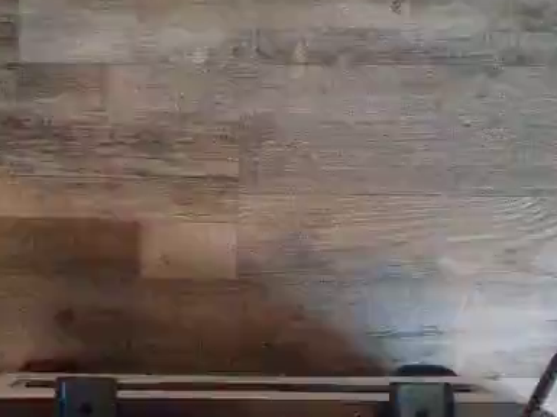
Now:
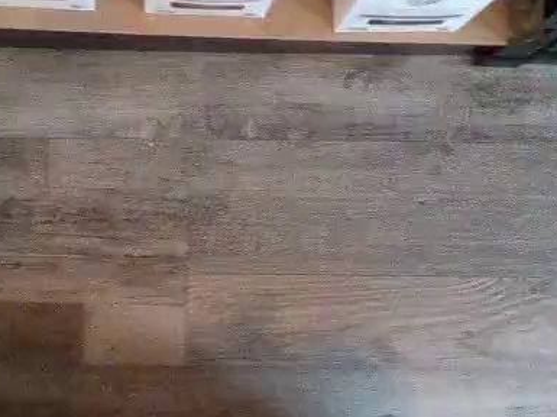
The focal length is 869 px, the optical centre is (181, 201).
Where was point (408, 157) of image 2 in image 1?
[455, 79]
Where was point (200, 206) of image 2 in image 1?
[251, 128]
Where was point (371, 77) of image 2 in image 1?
[418, 1]
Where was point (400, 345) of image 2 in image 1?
[441, 261]
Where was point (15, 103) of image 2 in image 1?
[73, 30]
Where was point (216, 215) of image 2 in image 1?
[266, 137]
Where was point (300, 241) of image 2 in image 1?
[347, 162]
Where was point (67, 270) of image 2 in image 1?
[124, 189]
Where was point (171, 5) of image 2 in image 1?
out of view
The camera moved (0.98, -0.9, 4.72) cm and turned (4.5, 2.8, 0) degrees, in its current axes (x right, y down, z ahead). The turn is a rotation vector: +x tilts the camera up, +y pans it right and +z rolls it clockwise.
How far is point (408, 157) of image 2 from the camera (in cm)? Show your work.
Same point in image 1: (455, 79)
Lens distortion: small
With the camera's turn undone = (455, 79) rotated by (-4.5, -2.8, 0) degrees = (407, 149)
Disparity in y = 149 − 157 = -8 px, too small to triangulate
Depth ≈ 93.1 cm
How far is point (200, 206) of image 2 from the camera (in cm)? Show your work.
Same point in image 1: (251, 128)
Lens distortion: small
With the camera's turn undone = (251, 128) rotated by (-4.5, -2.8, 0) degrees = (208, 197)
Disparity in y = 197 − 206 = -9 px, too small to triangulate
Depth ≈ 92.0 cm
